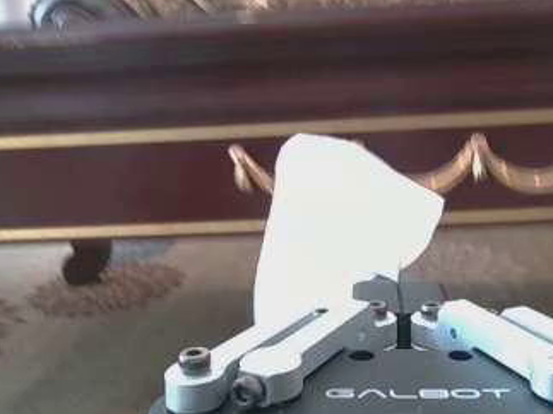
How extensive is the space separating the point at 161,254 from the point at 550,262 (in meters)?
0.890

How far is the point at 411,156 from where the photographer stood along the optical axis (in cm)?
60.7

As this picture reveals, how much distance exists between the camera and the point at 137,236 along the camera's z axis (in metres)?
0.680

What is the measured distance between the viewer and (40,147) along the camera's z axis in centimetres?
66.7

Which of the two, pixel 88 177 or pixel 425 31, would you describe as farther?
pixel 88 177

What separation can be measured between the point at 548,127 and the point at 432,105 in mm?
107

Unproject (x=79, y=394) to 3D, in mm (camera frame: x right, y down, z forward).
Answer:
(-280, 268, 1041)

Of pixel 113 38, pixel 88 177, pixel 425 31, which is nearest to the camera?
pixel 425 31

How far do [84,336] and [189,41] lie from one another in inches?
31.10

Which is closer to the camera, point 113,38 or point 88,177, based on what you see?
point 113,38

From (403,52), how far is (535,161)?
0.158 metres

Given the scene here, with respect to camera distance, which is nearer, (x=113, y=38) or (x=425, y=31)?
(x=425, y=31)

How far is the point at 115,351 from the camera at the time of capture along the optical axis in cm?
117.0

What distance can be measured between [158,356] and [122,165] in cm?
54.6

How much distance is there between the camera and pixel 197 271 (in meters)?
1.513

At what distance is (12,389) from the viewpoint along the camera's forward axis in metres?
1.076

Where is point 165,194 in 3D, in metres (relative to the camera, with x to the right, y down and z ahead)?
(-0.104, -0.014, 0.659)

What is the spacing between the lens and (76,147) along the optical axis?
660 millimetres

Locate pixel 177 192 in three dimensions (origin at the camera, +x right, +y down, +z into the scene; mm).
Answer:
(-93, -15, 657)

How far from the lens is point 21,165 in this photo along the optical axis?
676 mm

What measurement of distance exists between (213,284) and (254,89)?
857 millimetres

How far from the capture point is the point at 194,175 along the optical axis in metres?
0.649

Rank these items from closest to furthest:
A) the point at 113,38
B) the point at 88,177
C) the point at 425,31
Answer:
the point at 425,31
the point at 113,38
the point at 88,177
